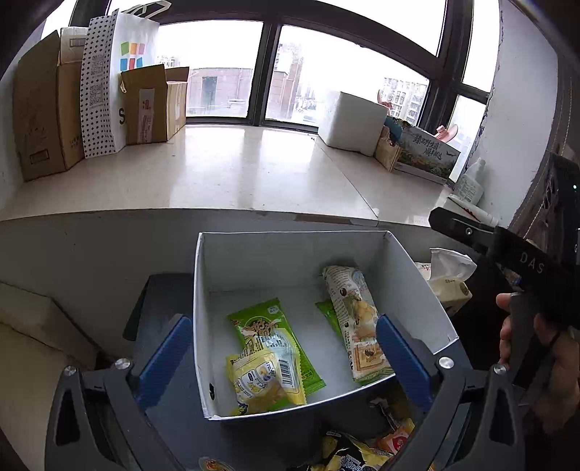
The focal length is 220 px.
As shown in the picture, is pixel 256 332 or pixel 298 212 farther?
pixel 298 212

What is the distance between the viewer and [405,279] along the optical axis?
30.3cm

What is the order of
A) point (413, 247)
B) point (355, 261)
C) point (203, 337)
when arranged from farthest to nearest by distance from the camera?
point (413, 247), point (355, 261), point (203, 337)

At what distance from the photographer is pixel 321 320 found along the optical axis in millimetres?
330

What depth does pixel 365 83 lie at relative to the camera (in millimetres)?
638

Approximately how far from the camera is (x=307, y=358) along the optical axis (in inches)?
10.47

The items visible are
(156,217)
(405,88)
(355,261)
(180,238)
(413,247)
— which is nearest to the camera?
(156,217)

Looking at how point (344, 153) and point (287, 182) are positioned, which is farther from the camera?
point (344, 153)

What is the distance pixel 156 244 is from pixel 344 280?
0.29 m

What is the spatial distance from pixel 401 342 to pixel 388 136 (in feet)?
2.17

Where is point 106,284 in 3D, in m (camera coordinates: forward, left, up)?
(0.334, 0.360, -0.068)

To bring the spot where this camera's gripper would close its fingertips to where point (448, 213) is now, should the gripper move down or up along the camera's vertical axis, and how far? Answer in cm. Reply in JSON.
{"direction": "up", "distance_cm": 6.4}

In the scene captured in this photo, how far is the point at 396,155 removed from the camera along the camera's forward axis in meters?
0.54

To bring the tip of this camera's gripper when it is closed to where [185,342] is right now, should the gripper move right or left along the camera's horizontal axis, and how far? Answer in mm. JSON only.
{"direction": "left", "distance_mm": 50}

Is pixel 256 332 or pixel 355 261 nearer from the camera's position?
pixel 256 332

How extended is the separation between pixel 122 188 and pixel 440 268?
562 millimetres

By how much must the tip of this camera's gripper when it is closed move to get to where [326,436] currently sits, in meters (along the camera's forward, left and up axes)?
(0.046, -0.044, -0.167)

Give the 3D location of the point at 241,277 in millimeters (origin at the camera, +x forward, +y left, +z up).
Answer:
(324, 65, -40)

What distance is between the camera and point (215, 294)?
0.33 meters

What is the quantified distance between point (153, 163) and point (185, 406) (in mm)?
427

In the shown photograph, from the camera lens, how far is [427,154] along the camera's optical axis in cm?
57.5

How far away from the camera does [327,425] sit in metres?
0.20

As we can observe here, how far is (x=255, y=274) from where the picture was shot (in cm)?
32.6

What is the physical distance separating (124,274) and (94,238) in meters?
0.09

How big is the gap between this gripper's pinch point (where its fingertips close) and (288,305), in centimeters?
21.6

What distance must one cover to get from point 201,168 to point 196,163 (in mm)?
27

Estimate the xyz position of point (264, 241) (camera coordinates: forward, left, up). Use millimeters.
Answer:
(288, 29, 13)
